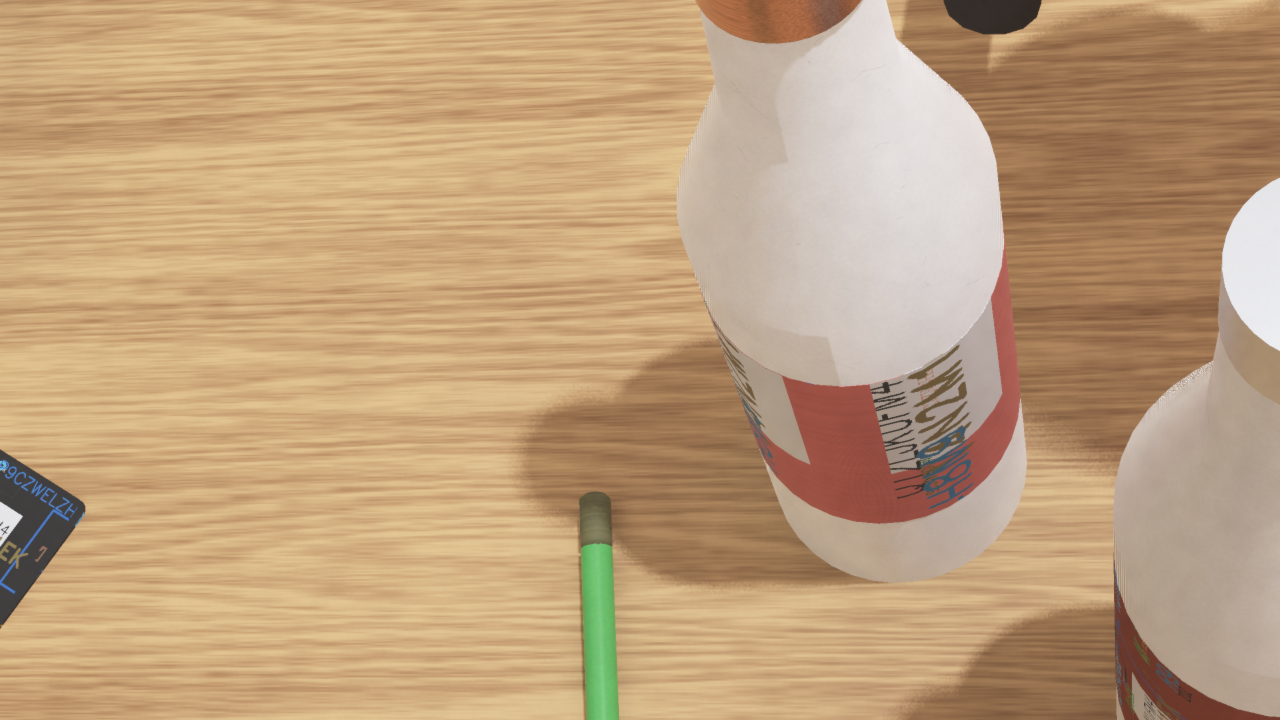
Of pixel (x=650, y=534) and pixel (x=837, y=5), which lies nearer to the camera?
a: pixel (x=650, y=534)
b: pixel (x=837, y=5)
b
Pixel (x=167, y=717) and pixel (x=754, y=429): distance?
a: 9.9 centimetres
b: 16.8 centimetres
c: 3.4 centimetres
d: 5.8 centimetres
b
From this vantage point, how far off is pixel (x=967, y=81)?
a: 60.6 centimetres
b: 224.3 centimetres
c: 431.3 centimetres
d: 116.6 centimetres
a
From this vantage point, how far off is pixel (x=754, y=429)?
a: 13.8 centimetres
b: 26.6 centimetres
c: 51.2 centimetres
c
